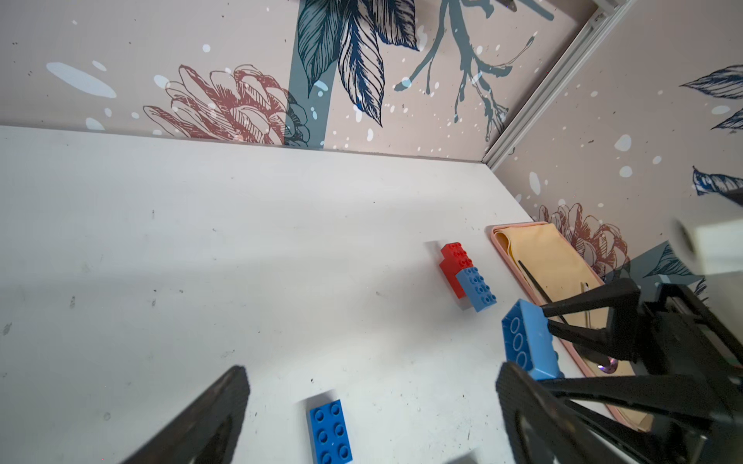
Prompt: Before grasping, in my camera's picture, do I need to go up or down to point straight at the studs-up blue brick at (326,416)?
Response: Down

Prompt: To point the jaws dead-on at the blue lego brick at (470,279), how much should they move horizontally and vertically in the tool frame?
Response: 16.2 centimeters right / 17.0 centimeters down

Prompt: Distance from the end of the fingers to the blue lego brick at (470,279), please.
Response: 36.1 centimeters

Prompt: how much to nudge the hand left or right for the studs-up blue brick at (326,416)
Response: 4.2 centimeters left

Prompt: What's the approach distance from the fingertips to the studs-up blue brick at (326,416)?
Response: 8.5 centimeters

